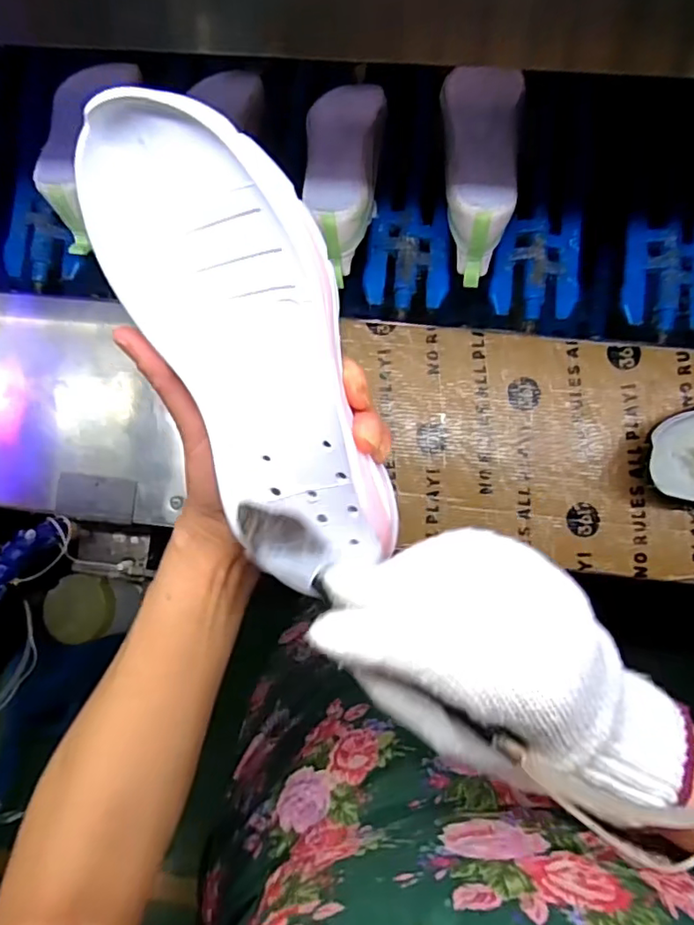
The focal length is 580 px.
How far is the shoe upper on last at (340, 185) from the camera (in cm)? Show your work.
Endpoints: (365, 85), (340, 287)
True span ≈ 20.6 cm
Span in pixels = √((365 − 340)² + (287 − 85)²) = 204 px
Distance = focal length × true span ÷ span in pixels = 580 × 20.6 ÷ 204 = 58.6 cm
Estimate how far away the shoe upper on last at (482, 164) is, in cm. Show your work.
Endpoints: (484, 67), (474, 287)
True span ≈ 22.3 cm
Span in pixels = √((484 − 474)² + (287 − 67)²) = 220 px
Distance = focal length × true span ÷ span in pixels = 580 × 22.3 ÷ 220 = 58.8 cm
